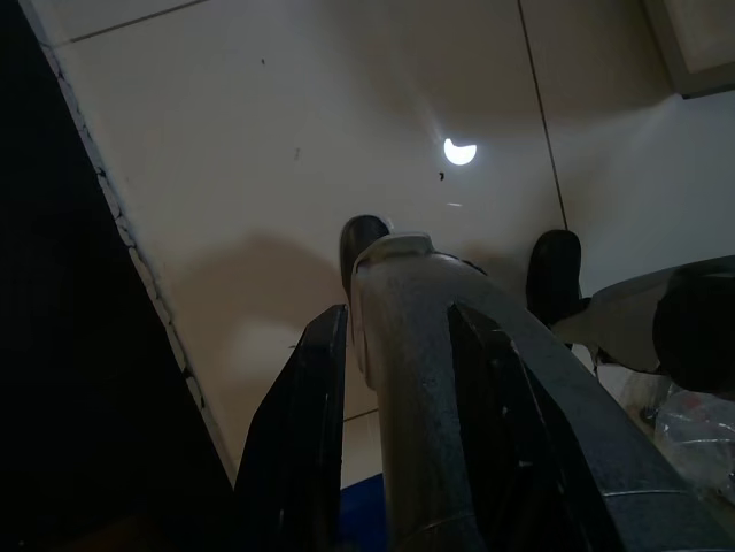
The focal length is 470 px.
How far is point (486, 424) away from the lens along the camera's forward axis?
0.082m

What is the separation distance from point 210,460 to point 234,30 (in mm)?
553

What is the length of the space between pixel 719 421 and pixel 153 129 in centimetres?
83.7

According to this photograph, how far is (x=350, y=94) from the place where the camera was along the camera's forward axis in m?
0.575

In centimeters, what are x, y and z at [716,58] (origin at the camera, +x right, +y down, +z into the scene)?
(39.8, -25.0, 53.9)

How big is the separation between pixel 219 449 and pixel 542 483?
65.3cm

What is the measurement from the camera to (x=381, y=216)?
23.91 inches

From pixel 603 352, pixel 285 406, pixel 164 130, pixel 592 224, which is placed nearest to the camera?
pixel 285 406

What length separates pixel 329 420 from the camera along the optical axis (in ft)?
0.248

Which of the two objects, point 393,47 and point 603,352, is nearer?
point 603,352

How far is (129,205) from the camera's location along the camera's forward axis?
567 mm

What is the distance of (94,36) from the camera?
531 millimetres

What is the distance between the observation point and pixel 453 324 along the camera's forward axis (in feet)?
0.358

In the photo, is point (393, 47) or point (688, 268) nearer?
point (688, 268)

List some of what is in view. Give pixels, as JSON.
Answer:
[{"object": "grey speckled bottle", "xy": [414, 390]}]

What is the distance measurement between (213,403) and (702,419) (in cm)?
67.8

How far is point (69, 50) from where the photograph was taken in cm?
52.9

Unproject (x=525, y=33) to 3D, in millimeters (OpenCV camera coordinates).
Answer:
(195, -306, 591)
